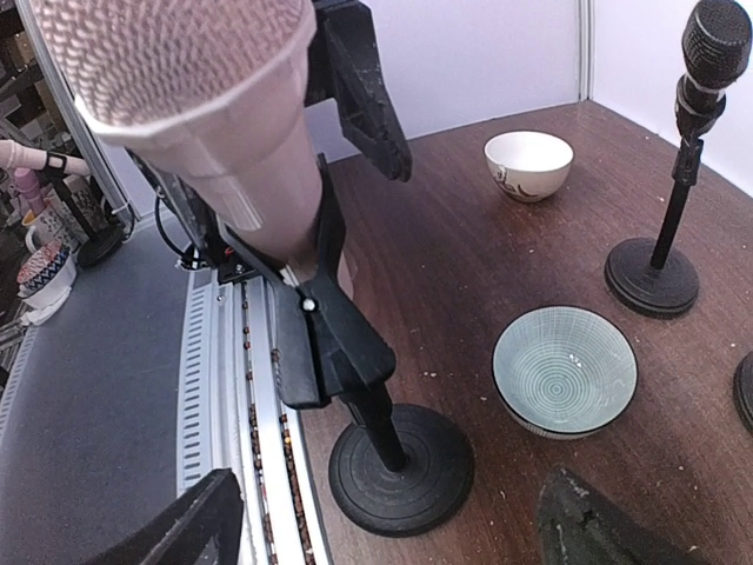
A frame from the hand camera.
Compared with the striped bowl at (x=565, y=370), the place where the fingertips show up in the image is lower.
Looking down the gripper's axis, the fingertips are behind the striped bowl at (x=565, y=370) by 18.1 cm.
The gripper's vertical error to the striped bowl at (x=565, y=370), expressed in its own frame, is 9.9 cm down.
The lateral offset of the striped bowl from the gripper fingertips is 14.7 cm right.
